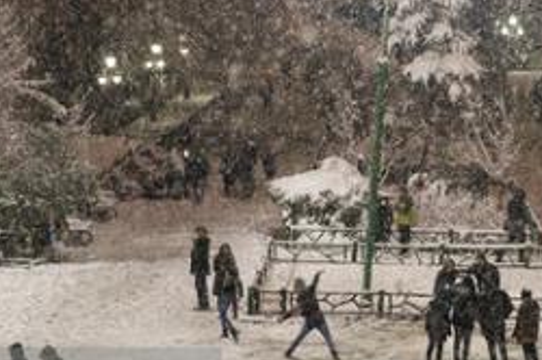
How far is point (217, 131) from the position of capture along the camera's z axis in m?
45.3

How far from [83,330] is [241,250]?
26.3 ft

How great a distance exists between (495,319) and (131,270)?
32.6ft

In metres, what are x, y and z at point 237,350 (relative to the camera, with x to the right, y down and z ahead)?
(-0.46, 2.35, 21.03)

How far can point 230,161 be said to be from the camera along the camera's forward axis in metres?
38.8

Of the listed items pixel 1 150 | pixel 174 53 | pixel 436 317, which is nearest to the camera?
pixel 436 317

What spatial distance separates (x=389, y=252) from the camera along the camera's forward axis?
94.1 feet

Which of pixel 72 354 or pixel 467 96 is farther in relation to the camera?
pixel 467 96

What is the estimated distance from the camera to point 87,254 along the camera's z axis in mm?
30160

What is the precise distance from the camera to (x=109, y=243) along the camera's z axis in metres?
31.6

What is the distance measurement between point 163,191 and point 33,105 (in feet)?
20.9

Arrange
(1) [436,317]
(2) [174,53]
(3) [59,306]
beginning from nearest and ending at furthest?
(1) [436,317] → (3) [59,306] → (2) [174,53]

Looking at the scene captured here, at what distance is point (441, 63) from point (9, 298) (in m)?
14.0

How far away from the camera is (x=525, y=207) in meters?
31.2

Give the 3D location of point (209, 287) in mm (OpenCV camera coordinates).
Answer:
(-1036, 1814, 25820)

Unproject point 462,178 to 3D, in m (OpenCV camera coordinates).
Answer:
(4.48, -0.02, 35.17)

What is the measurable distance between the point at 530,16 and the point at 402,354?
43.2 metres

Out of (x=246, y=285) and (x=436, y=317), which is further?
(x=246, y=285)

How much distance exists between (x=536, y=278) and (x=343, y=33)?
13.9 metres

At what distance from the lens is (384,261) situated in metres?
28.1

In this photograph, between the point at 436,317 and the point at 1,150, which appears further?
the point at 1,150

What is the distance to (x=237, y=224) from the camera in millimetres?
33942

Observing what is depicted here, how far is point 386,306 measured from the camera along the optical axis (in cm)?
2389
